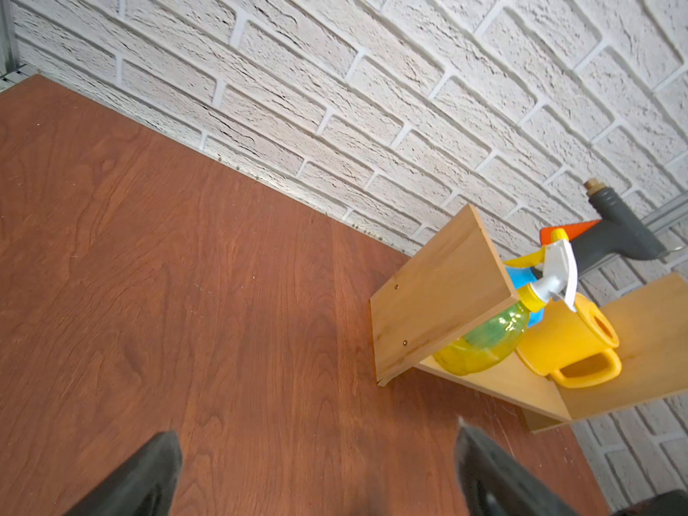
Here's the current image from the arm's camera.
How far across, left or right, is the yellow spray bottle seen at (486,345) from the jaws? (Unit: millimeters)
I'd say 204 mm to the right.
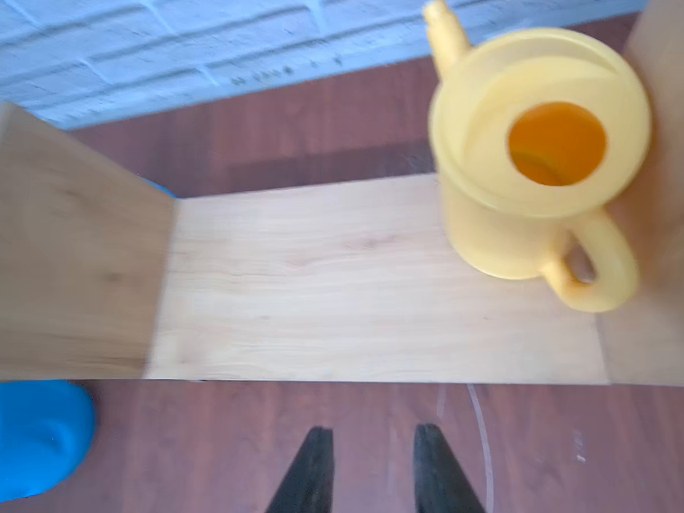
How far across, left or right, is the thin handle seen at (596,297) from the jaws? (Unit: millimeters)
I'd say 109 mm to the right.
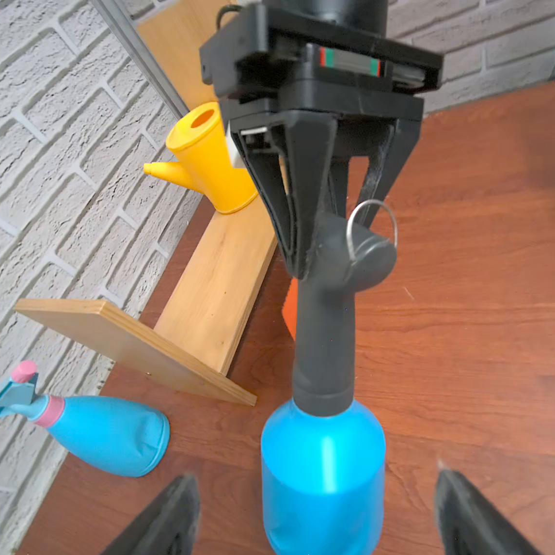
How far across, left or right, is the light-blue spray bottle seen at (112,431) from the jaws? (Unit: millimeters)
I'd say 239 mm to the left.
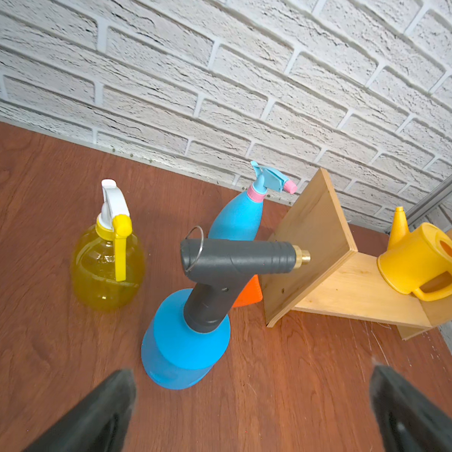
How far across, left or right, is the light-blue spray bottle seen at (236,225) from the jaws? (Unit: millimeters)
I'd say 31 mm to the left.
